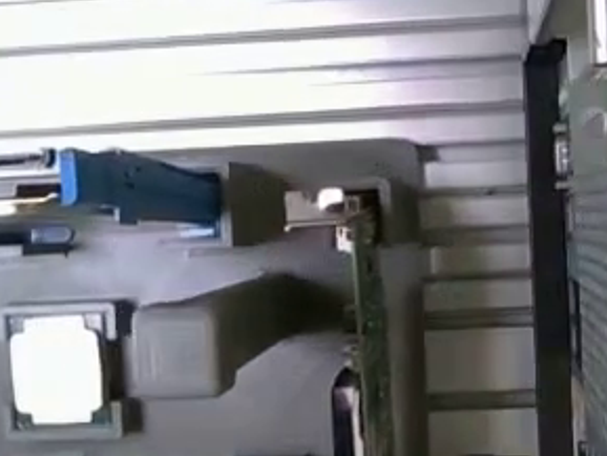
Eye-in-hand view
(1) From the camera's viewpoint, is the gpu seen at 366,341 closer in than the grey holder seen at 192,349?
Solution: no
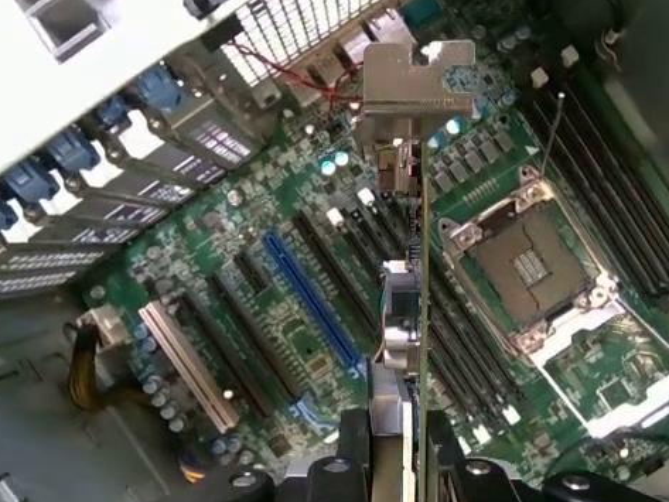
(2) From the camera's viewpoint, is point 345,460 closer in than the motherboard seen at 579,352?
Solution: yes
